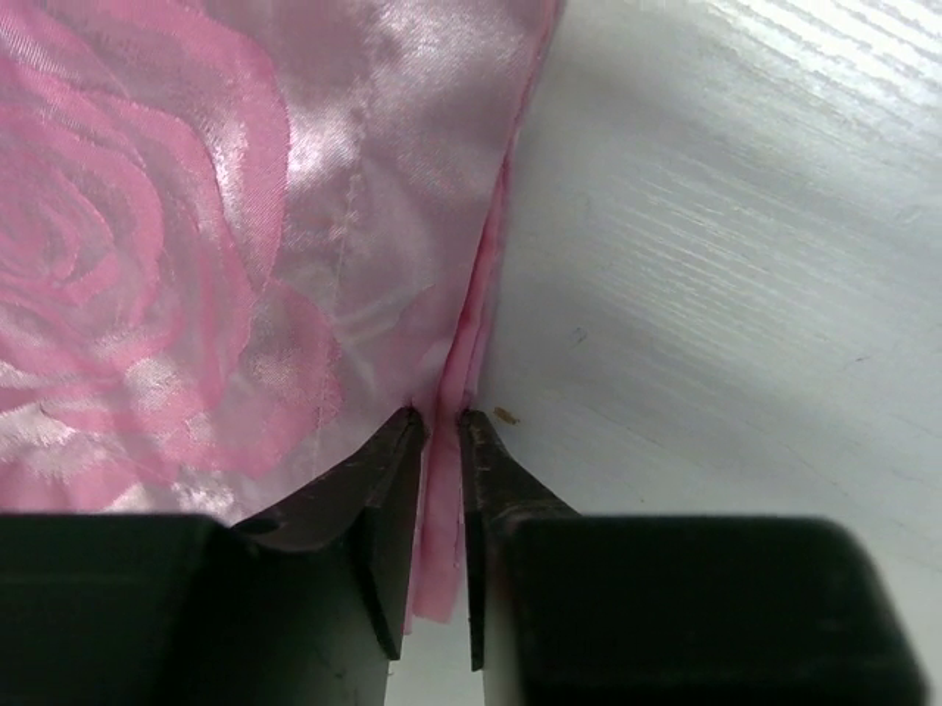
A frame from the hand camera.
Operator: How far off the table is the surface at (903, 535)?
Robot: 0 cm.
